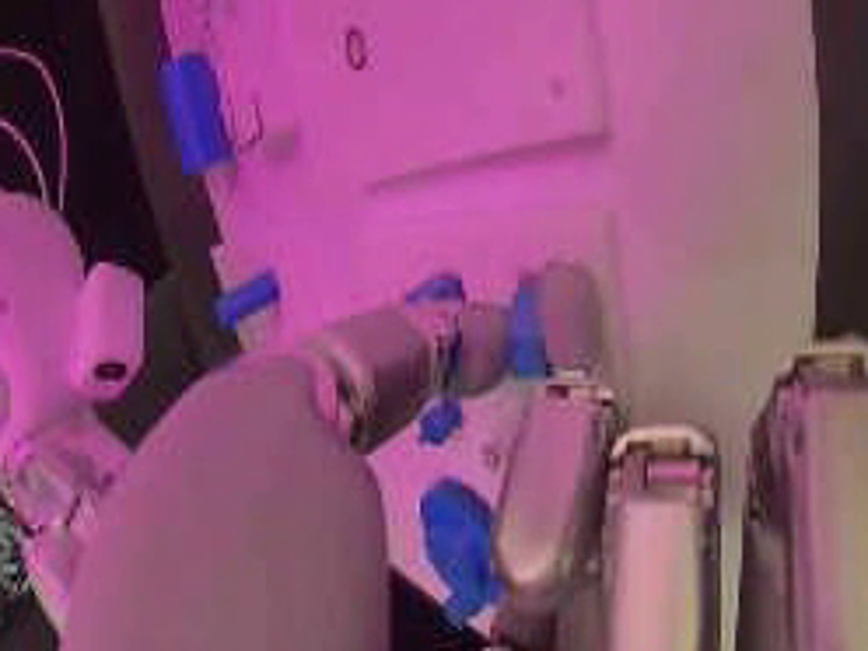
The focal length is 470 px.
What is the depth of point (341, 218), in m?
0.196
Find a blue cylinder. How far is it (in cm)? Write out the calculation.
Location: (190, 89)
Edges: (183, 54), (207, 167)
Apparent size = √((207 − 183)² + (167 − 54)²) = 116 px
True size ≈ 6.0 cm
Depth = focal length × true size / apparent size = 470 × 6.0 / 116 = 24.3 cm
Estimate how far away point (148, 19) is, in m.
0.320
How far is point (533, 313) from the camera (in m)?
0.131
